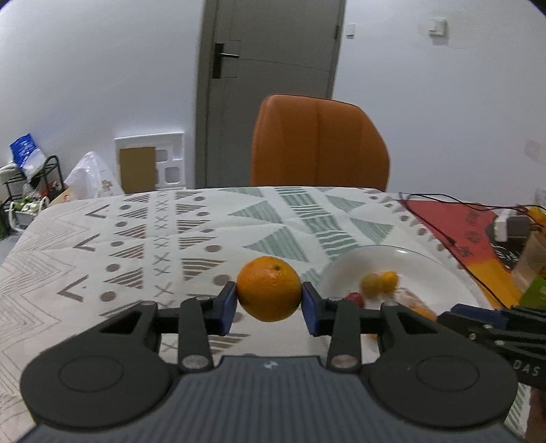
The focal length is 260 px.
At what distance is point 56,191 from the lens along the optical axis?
123.0 cm

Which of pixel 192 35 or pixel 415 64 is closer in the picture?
pixel 415 64

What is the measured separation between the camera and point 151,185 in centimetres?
150.4

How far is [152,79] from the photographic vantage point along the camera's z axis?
120.1 cm

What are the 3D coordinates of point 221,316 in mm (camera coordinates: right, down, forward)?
(-20, 36, 98)

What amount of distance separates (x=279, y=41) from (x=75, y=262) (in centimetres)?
159.1

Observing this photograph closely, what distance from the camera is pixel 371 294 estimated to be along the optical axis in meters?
0.26

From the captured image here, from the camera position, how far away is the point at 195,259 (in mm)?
277

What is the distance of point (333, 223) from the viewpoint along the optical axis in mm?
385

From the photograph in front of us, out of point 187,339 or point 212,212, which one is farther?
point 212,212

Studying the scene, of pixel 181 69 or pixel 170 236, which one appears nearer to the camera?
pixel 170 236

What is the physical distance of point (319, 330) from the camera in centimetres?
9.8

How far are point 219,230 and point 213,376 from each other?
28.6 centimetres

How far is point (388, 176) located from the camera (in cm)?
76.5

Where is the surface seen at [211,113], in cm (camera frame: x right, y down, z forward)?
(-36.7, -70.4, 142.4)

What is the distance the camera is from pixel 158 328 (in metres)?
0.09

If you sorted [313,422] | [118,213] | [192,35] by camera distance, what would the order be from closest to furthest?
[313,422] → [118,213] → [192,35]

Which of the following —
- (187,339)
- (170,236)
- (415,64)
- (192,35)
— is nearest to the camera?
(187,339)

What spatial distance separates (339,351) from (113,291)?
24.8 cm

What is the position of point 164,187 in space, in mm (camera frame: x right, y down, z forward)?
(-700, -263, 1557)

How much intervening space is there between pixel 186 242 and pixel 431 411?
0.30 metres

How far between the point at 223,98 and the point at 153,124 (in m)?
0.46

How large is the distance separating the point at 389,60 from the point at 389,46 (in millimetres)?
82
